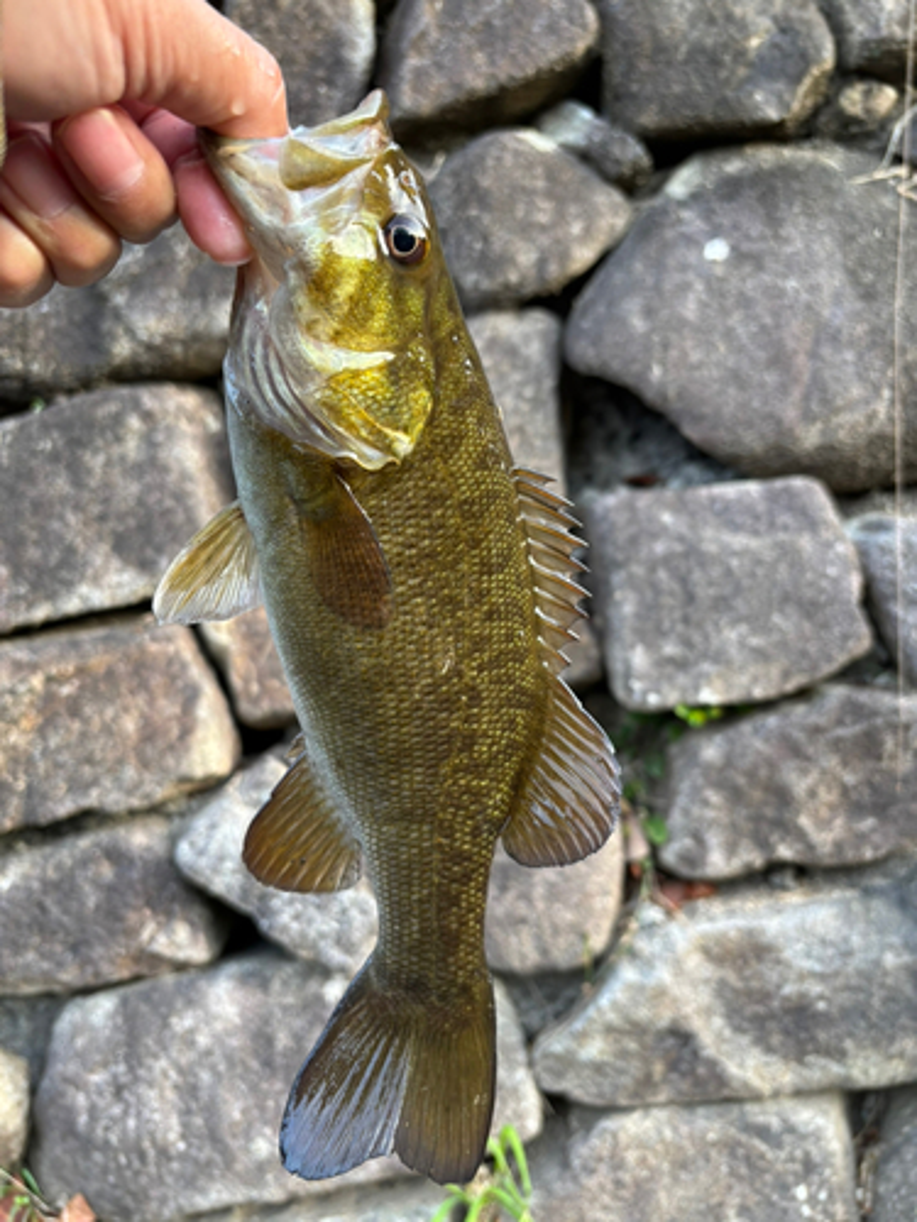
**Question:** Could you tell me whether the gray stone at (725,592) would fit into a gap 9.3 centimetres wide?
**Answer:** nope

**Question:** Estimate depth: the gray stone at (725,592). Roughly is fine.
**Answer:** Looks like 0.88 metres.

